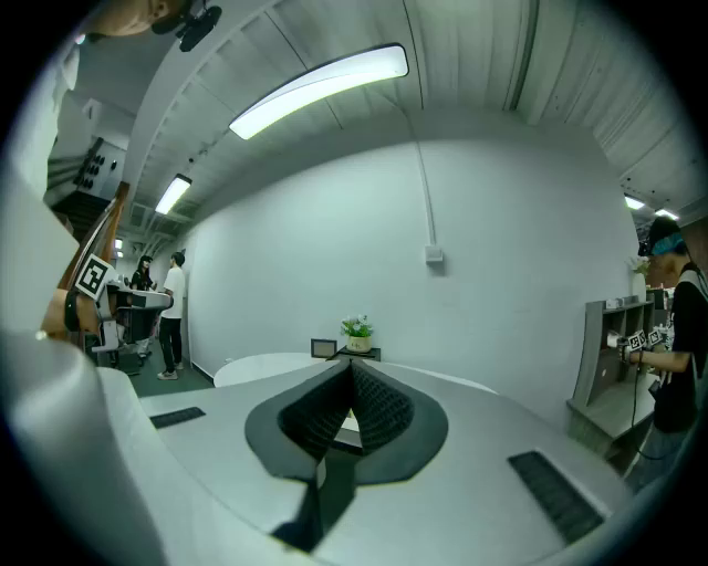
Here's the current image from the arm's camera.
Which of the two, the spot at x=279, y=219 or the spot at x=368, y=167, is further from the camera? Probably the spot at x=279, y=219.
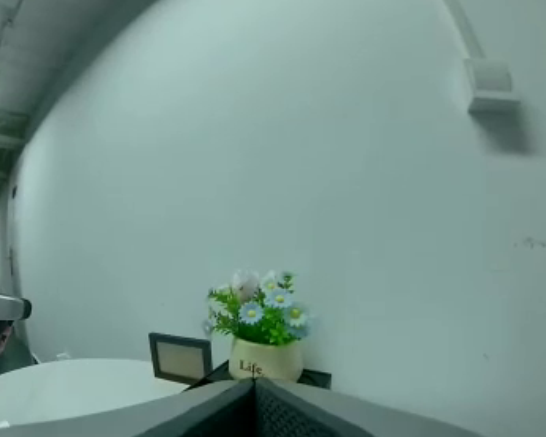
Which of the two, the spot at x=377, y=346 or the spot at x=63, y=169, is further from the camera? Probably the spot at x=63, y=169.
